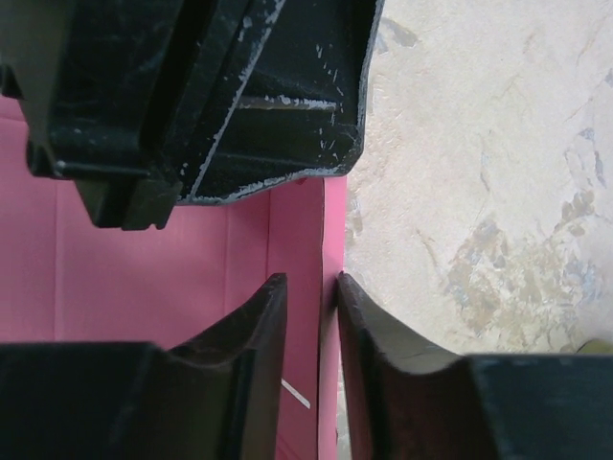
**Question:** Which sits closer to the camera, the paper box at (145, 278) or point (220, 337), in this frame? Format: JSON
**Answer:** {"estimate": "point (220, 337)"}

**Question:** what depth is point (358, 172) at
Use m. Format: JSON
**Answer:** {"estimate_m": 0.248}

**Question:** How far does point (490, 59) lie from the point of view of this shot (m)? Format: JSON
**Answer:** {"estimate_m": 0.300}

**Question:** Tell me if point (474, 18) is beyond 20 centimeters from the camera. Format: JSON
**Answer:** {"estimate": true}

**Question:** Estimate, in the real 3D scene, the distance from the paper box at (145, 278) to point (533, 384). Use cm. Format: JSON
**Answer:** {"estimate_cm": 18.1}

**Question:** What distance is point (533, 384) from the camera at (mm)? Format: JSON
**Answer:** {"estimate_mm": 32}

